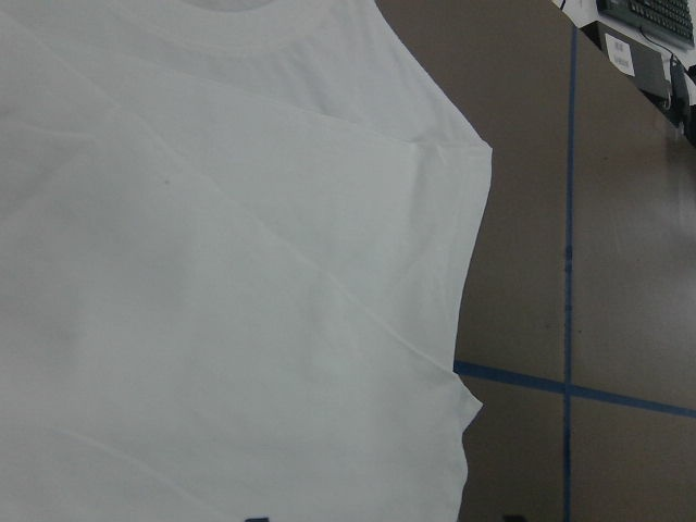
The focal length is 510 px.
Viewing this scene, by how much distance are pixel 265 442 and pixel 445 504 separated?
0.136 metres

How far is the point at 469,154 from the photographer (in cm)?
39.4

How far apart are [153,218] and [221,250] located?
0.122 feet

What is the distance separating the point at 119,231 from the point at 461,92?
0.930ft

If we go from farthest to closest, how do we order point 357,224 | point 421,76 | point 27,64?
point 421,76
point 357,224
point 27,64

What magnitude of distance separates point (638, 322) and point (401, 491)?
34.5cm

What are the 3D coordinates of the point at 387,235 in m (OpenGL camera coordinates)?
(0.026, 0.019, -0.334)

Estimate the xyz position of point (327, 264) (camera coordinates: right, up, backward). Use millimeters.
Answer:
(-12, -1, -303)

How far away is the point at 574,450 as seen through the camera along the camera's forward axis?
16.57 inches

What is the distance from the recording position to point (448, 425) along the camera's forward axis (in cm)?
33.8

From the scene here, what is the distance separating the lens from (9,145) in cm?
21.7

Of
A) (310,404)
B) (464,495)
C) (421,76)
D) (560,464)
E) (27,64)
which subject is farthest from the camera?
(560,464)

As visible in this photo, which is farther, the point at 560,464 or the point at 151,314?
the point at 560,464

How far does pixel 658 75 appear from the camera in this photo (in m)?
0.637

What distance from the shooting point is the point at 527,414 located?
392 millimetres

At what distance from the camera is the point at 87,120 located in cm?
23.7

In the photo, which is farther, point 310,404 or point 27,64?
point 310,404

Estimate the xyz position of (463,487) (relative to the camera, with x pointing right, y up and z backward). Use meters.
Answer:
(0.078, -0.151, -0.341)

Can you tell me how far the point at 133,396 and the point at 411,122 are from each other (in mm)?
253

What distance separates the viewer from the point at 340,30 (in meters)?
0.336

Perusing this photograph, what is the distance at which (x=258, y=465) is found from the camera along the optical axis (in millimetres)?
261

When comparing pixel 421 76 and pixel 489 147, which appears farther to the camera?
pixel 489 147

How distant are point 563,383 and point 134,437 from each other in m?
0.341
